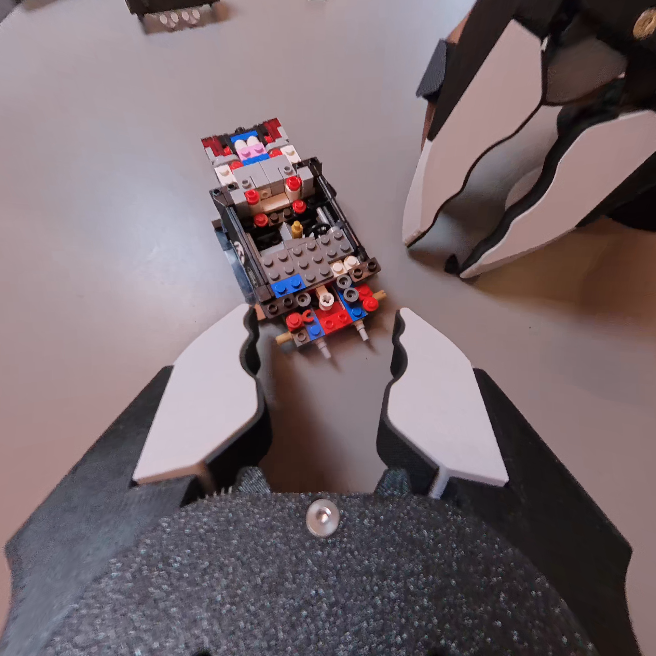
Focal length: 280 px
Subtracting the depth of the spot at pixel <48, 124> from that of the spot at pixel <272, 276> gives -42 millimetres.
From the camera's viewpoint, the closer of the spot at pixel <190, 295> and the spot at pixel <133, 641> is the spot at pixel <133, 641>.
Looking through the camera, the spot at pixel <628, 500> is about 145 millimetres away.
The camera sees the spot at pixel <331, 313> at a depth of 149 millimetres.
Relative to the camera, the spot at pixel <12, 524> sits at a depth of 121 millimetres.
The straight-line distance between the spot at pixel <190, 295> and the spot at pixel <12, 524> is 126 millimetres.
